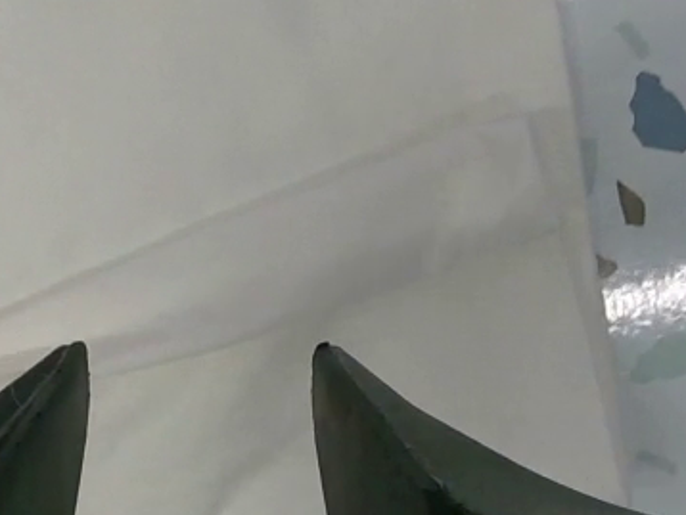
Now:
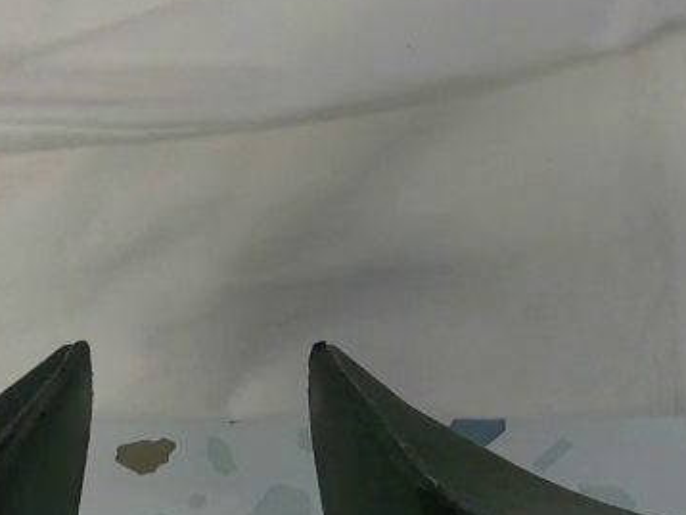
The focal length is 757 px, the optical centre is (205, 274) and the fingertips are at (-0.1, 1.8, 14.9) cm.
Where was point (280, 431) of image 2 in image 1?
out of view
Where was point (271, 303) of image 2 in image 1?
[240, 443]
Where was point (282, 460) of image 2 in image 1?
out of view
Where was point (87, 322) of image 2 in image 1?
[106, 467]
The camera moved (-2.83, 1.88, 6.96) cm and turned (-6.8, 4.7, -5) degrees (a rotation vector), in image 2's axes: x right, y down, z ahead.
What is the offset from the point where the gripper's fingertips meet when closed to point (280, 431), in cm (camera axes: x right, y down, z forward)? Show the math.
In image 1: out of view, so can't triangulate
Estimated depth ≈ 19.7 cm
Right of the camera = (x - centre x) × depth / focal length = (280 - 205) × 19.7 / 757 = 2.0 cm
Down from the camera = (y - centre y) × depth / focal length = (431 - 274) × 19.7 / 757 = 4.1 cm
From the fingertips = (right, down, depth) - fingertips = (2.0, 4.1, 19.7) - (-0.1, 1.8, 14.9) = (2.1, 2.3, 4.8) cm
Between the fingers? no
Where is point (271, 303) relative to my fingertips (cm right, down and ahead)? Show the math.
In image 1: (240, 443)
Lens distortion: small
Without the rotation = (240, 443) rotated by (6.8, -4.7, 5) degrees = (167, 350)
Parallax in x = 167 - 271 = -104 px
Pixels from centre = 167 - 205 = -38 px
Depth = (focal length × move right - pixels from centre × move ahead) / parallax = (757 × (-2.83) - (-38) × 6.96) / (-104) = (-2142.31 - (-264.48)) / (-104) = -1877.83 / (-104) = 18.1 cm
Right of the camera = (x - centre x) × depth / focal length = (271 - 205) × 18.1 / 757 = 1.6 cm
Down from the camera = (y - centre y) × depth / focal length = (303 - 274) × 18.1 / 757 = 0.7 cm
From the fingertips = (right, down, depth) - fingertips = (1.6, 0.7, 18.1) - (-0.1, 1.8, 14.9) = (1.7, -1.1, 3.2) cm
Between the fingers? no
